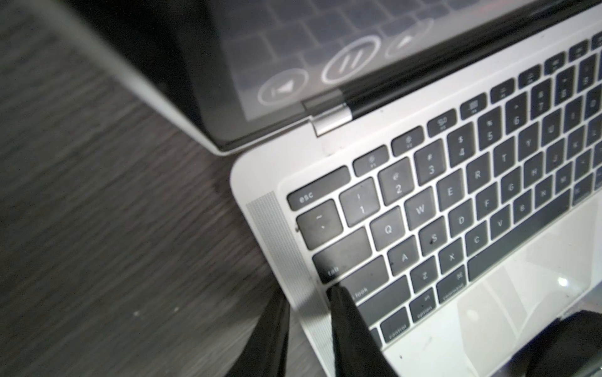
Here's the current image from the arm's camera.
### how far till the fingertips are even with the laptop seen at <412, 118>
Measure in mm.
27 millimetres

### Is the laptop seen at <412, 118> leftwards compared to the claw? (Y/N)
N

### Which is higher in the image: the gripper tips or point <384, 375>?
the gripper tips

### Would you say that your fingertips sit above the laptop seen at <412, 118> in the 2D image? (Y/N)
N

